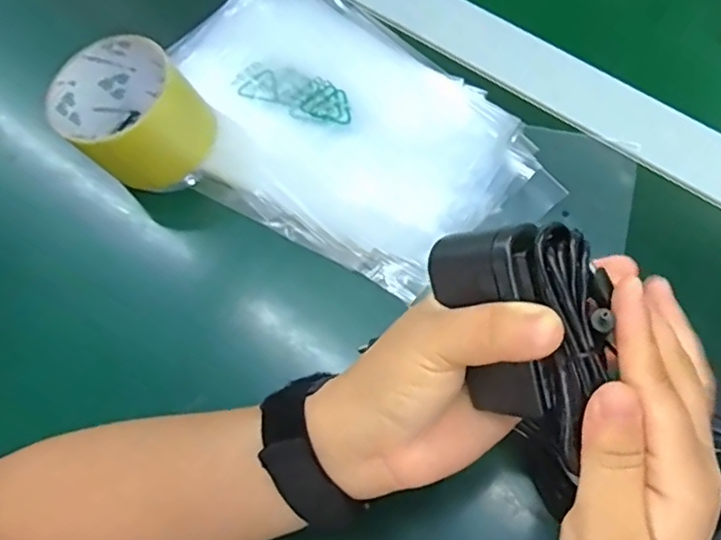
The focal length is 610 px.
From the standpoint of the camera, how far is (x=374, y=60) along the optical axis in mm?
453

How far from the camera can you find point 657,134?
39.3 cm

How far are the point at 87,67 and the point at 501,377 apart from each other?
1.169 feet

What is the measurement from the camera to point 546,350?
200 millimetres

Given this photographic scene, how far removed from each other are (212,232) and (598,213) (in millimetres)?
355

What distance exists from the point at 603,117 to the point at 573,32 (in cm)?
80.6

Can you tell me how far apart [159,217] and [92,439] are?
27.3cm

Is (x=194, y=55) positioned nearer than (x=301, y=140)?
No

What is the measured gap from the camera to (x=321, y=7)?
1.594 feet

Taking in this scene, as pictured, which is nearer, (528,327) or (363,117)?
(528,327)

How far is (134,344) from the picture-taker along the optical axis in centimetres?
64.5

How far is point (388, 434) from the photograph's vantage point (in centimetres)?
23.8

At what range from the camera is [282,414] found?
10.42 inches

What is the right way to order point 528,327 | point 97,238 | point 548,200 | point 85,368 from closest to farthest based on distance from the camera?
point 528,327, point 548,200, point 97,238, point 85,368

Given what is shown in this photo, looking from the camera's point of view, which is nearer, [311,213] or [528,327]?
[528,327]

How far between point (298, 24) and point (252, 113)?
8.1 centimetres

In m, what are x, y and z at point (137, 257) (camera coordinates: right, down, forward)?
(-0.189, -0.009, 0.588)

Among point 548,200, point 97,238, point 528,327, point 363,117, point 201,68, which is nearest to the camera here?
point 528,327

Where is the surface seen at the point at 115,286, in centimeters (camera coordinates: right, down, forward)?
(-21.0, 1.6, 59.7)

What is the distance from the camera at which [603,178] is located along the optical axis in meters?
0.393

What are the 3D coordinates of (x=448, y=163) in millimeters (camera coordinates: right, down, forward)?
(62, -72, 416)

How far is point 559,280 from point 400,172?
230mm

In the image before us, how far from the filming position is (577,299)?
0.659 ft
